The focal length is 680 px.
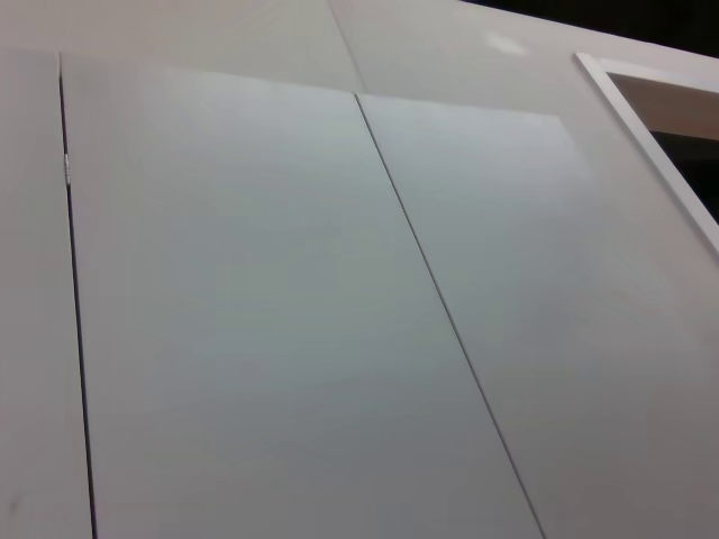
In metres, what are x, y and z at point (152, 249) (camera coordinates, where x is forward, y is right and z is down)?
(0.685, -0.215, -0.021)

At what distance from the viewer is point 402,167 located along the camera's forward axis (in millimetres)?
952

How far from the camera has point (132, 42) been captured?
0.878 meters

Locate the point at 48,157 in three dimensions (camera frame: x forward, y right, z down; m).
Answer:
(0.703, -0.326, -0.116)

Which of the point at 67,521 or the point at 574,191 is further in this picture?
the point at 574,191

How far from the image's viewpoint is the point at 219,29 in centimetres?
98.1

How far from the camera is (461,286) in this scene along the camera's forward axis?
2.777 feet

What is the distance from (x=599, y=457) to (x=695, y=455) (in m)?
0.160

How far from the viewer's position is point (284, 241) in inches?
30.19

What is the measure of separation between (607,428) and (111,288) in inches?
22.42

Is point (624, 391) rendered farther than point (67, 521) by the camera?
Yes

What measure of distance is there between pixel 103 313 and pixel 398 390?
0.970 ft

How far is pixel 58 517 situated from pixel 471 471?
375 millimetres

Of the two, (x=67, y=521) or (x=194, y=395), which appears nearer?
(x=67, y=521)

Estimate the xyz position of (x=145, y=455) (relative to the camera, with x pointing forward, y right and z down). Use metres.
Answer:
(0.557, -0.180, 0.150)

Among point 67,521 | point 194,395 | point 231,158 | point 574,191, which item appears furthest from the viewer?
point 574,191

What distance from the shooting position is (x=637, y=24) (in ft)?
9.967

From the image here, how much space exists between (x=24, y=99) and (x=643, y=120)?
147.7 cm

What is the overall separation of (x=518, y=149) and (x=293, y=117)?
403 millimetres

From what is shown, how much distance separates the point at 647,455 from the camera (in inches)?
31.62

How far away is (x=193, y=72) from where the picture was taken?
35.06 inches

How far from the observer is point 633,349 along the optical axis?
0.917 m

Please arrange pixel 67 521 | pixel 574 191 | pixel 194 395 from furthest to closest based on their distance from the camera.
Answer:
pixel 574 191, pixel 194 395, pixel 67 521
